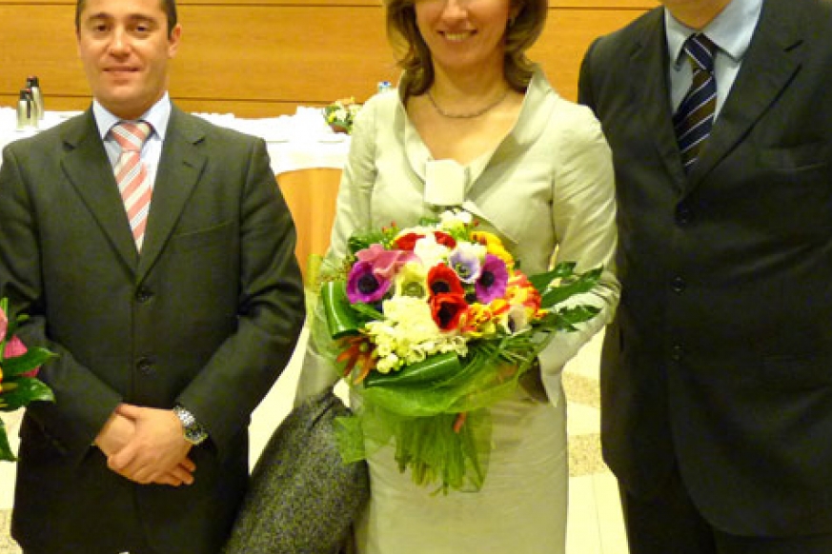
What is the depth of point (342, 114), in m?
5.41
